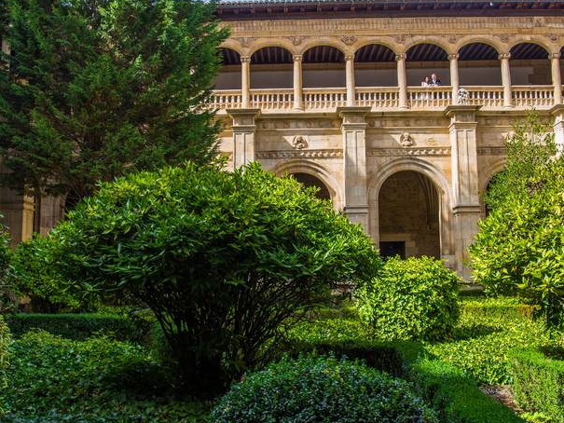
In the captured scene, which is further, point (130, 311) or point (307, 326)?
point (307, 326)

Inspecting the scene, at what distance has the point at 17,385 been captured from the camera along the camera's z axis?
7731mm

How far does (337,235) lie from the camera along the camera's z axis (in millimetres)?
7495

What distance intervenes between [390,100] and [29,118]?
13112 mm

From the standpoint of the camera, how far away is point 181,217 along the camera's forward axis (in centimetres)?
651

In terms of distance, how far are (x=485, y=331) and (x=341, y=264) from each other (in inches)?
265

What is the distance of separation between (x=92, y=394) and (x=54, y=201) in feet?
45.0

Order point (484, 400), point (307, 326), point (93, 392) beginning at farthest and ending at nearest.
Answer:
point (307, 326), point (93, 392), point (484, 400)

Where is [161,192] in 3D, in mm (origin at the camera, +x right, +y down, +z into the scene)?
(-1452, -233, 7112)

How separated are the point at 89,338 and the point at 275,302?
5.61 meters

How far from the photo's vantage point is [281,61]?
25663 millimetres

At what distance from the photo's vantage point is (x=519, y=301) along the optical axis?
9.43 metres

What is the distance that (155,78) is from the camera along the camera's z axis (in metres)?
15.0

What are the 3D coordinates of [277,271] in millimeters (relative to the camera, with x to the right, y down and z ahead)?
(-53, 689, 6770)

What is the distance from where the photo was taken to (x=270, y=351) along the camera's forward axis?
824 cm

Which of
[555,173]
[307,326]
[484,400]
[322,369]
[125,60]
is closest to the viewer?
[322,369]

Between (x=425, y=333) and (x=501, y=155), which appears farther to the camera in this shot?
(x=501, y=155)

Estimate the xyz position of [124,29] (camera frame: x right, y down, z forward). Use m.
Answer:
(-3.96, -4.58, 14.73)

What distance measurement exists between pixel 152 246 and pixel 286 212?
1.65 metres

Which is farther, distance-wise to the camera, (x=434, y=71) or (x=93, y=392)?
(x=434, y=71)

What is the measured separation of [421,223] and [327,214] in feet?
64.5

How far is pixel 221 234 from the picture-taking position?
6.52 m

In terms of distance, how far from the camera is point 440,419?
6.46 meters
